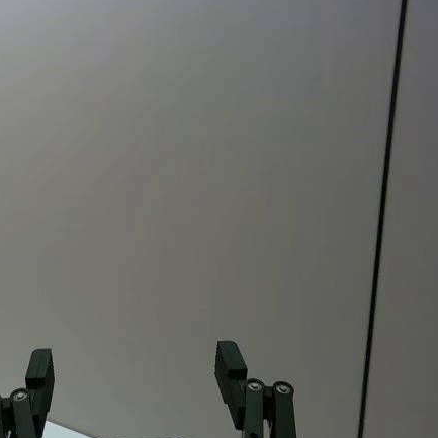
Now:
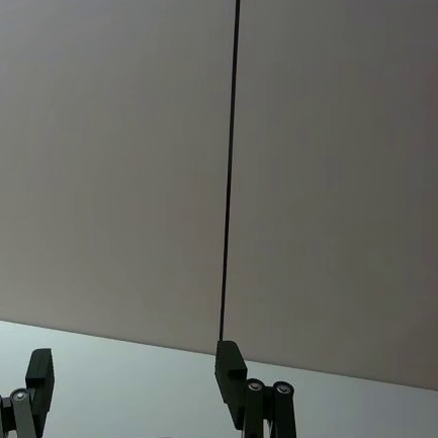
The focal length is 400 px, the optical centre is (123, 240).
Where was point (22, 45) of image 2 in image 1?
[124, 125]
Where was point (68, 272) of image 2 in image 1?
[150, 384]
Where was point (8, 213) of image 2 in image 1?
[87, 305]
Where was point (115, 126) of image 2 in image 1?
[225, 219]
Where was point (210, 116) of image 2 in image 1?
[353, 216]
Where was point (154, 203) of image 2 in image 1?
[268, 316]
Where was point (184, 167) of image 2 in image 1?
[313, 276]
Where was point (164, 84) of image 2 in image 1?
[291, 174]
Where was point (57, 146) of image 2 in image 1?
[151, 235]
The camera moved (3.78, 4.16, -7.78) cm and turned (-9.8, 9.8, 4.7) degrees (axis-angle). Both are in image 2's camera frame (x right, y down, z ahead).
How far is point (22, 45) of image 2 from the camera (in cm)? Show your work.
In image 1: (124, 125)
Lens distortion: small
Without the rotation = (124, 125) rotated by (9.8, -9.8, -4.7) degrees = (39, 47)
Parallax in x = 39 - 22 = 17 px
Pixels from centre = 39 - 123 = -84 px
Depth = (focal length × move right - pixels from centre × move ahead) / parallax = (400 × 3.78 - (-84) × (-7.78)) / 17 = (1512 - 653.52) / 17 = 858.48 / 17 = 50.5 cm
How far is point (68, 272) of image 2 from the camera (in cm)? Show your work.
In image 1: (150, 384)
Lens distortion: small
Without the rotation = (150, 384) rotated by (9.8, -9.8, -4.7) degrees = (90, 311)
Parallax in y = 311 - 272 = 39 px
Pixels from centre = 311 - 240 = 71 px
Depth = (focal length × move down - pixels from centre × move ahead) / parallax = (400 × 4.16 - 71 × (-7.78)) / 39 = (1664 - (-552.38)) / 39 = 2216.38 / 39 = 56.8 cm
